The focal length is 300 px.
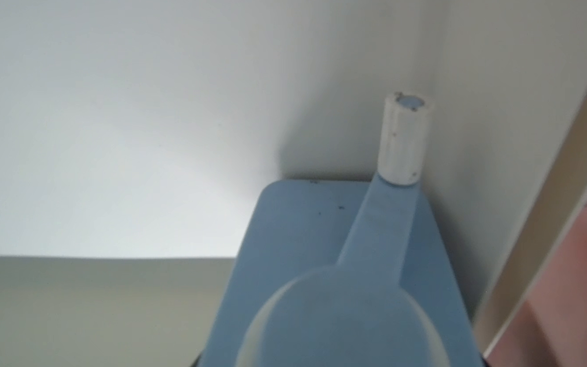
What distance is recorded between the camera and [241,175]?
109 millimetres

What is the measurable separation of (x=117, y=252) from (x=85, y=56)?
0.085 meters

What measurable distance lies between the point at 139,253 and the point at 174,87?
0.082 m

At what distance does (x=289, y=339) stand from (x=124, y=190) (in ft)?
0.308

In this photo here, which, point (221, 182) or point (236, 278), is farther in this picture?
point (221, 182)

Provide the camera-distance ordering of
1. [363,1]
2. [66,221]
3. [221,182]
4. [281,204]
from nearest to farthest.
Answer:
[363,1] < [281,204] < [221,182] < [66,221]

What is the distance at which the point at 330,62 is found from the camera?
8.0 cm

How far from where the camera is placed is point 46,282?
155mm

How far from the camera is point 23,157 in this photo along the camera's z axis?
114 millimetres

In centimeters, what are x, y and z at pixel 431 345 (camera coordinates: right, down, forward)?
(2.3, 2.5, 4.9)

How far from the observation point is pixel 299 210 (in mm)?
88

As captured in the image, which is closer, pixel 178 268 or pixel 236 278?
pixel 236 278

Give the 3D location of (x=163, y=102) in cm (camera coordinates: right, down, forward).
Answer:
(-3.8, -2.3, 9.4)

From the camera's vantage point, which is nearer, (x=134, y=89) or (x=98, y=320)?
(x=134, y=89)

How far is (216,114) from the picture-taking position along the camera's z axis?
0.311 feet

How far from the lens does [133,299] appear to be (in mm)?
149

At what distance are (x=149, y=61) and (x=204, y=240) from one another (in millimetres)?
72

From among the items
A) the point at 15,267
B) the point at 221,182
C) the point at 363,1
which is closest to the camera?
the point at 363,1

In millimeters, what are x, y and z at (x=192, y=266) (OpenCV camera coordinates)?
(-43, 33, 145)

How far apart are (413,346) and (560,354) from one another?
0.181 feet

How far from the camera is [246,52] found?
8.2 cm

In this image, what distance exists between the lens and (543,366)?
71 mm

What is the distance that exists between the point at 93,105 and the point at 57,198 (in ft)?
0.155
